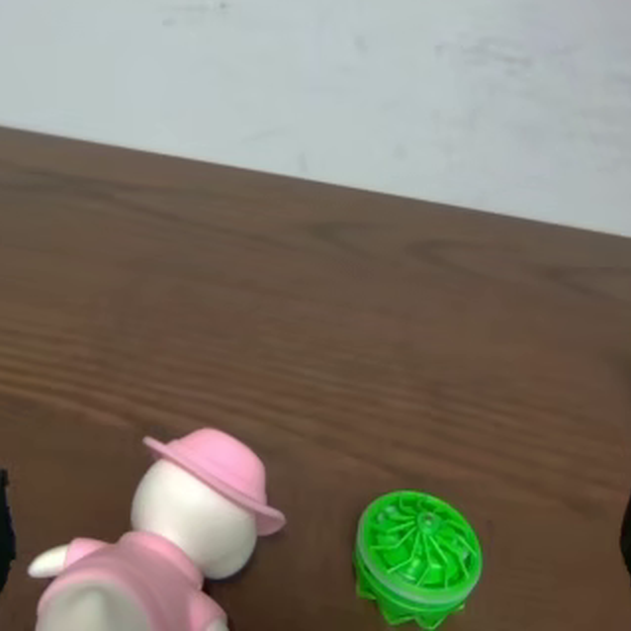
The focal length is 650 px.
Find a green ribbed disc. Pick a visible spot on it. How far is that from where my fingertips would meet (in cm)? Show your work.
Where the fingertips would meet: pixel (303, 504), depth ~ 9.5 cm
Green ribbed disc: pixel (418, 556), depth ~ 25.2 cm
Forward = object depth - fingertip depth = 25.2 - 9.5 = 15.7 cm
Right of the fingertips ~ 4.3 cm
Down from the fingertips ~ 7.7 cm
Straight-line distance = sqrt(forward**2 + right**2 + down**2) = sqrt(15.7**2 + 4.3**2 + 7.7**2) = 18.0 cm
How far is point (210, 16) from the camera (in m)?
0.545
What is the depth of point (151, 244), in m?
0.478
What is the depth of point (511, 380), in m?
0.400
